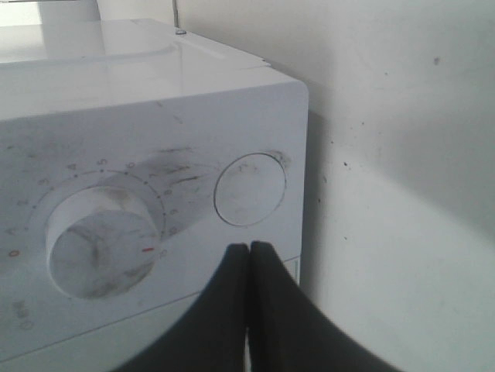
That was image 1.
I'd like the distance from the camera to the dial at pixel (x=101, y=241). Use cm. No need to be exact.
13
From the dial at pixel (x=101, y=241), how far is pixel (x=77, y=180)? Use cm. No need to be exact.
2
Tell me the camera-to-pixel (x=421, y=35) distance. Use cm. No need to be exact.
13
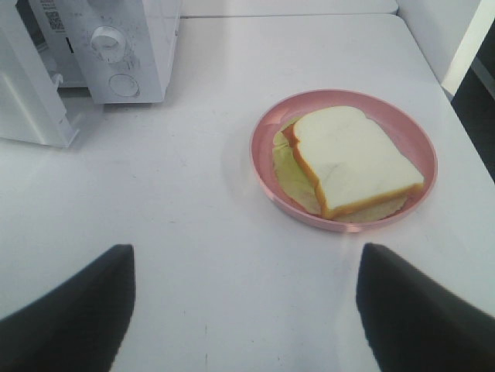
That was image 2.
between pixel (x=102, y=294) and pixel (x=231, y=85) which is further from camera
pixel (x=231, y=85)
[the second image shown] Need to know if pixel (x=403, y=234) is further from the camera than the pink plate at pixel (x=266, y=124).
no
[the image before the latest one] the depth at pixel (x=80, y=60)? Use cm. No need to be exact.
20
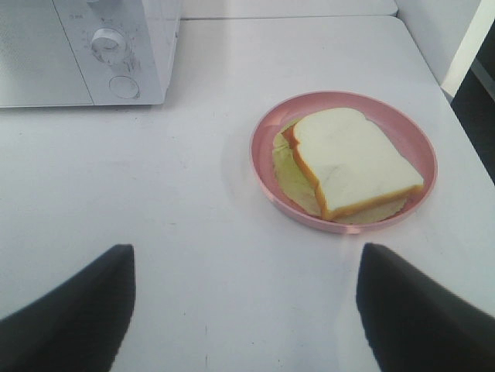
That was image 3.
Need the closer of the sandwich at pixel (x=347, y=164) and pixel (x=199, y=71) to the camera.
sandwich at pixel (x=347, y=164)
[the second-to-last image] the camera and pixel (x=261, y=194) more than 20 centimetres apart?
yes
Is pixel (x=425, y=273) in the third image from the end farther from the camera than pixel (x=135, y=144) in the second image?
no
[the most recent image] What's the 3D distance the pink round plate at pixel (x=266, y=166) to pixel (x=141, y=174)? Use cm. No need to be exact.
15
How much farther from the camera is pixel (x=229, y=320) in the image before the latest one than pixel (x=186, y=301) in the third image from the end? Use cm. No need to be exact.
17
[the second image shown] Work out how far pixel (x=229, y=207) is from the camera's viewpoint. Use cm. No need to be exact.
43
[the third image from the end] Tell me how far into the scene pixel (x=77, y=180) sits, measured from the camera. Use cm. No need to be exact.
13
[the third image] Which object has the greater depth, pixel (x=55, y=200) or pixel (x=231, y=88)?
pixel (x=231, y=88)
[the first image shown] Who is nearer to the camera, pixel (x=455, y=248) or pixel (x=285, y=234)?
pixel (x=455, y=248)
